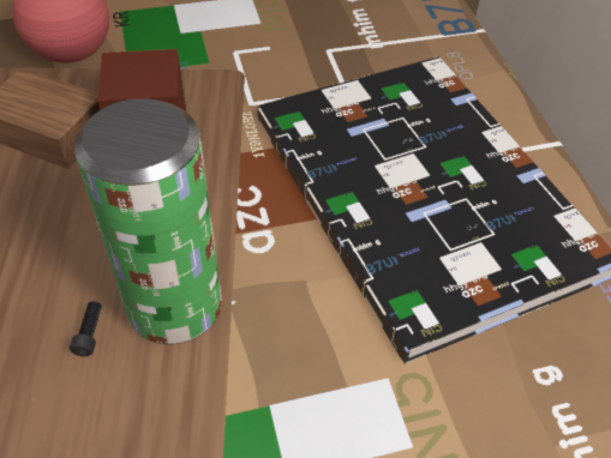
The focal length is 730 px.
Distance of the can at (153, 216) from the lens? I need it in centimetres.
31.7 centimeters
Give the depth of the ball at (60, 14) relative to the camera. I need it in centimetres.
51.0 centimeters
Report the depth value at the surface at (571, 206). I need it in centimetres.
45.3 centimeters
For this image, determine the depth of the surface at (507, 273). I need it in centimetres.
41.8 centimeters
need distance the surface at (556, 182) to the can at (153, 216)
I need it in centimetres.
29.1 centimeters
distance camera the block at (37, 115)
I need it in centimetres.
47.8 centimeters
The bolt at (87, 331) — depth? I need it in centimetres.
39.5 centimeters
